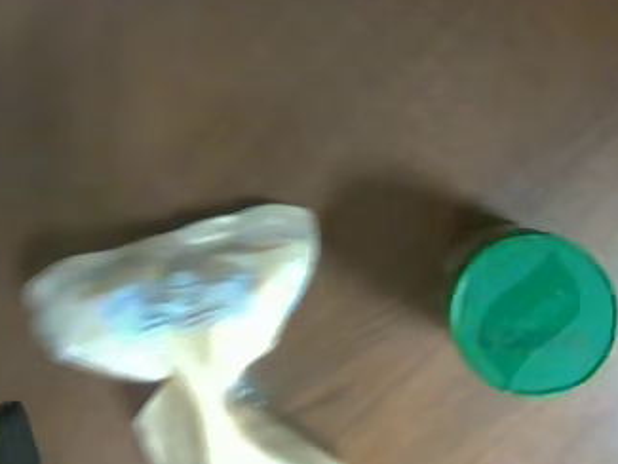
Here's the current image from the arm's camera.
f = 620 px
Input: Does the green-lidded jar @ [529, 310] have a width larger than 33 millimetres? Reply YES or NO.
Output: YES.
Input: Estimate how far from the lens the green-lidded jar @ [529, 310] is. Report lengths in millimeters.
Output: ~245 millimetres.
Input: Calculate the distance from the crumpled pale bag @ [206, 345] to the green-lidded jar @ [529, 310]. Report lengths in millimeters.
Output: ~135 millimetres.
